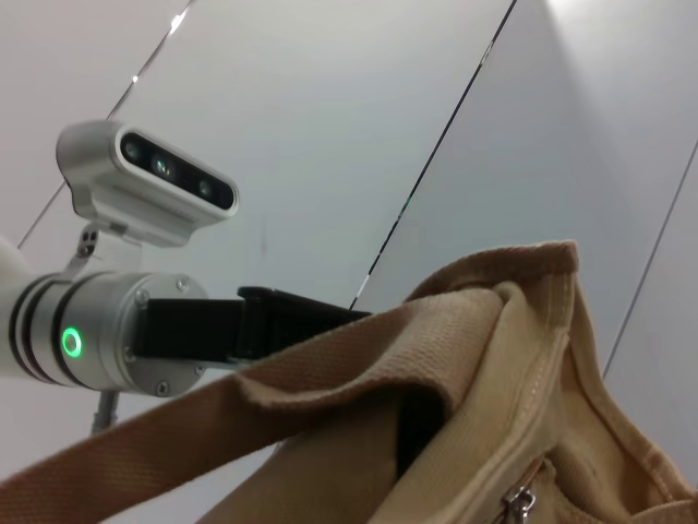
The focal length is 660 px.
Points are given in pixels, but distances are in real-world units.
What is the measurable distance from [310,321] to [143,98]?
643 millimetres

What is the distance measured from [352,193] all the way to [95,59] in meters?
0.38

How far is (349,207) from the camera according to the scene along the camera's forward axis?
945mm

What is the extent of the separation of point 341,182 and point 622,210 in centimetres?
37.9

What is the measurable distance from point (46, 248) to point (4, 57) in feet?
0.66

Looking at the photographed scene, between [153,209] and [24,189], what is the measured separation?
46.2cm

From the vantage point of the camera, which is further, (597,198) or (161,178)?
(597,198)

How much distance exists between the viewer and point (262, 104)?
855mm

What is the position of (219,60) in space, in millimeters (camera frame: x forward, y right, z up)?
(818, -168, 250)

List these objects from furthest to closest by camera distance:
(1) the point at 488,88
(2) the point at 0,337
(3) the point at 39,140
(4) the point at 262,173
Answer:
(1) the point at 488,88, (4) the point at 262,173, (3) the point at 39,140, (2) the point at 0,337

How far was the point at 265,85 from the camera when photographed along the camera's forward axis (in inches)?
33.72

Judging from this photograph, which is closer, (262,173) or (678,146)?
(678,146)

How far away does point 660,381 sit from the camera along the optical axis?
0.59 metres

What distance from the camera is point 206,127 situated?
813 mm

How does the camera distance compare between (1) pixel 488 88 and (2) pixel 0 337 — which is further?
(1) pixel 488 88

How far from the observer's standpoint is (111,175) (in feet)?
0.95

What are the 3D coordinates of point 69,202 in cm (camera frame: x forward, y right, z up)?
(72.8, -31.4, 6.7)

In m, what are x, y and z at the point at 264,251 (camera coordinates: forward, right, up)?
(0.871, -0.121, 0.016)

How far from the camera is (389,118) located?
38.47 inches

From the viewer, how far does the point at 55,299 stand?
0.28 meters

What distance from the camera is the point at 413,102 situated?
1.00 metres

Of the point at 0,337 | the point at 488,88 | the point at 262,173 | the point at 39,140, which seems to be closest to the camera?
the point at 0,337

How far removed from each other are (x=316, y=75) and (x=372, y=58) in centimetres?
10.1
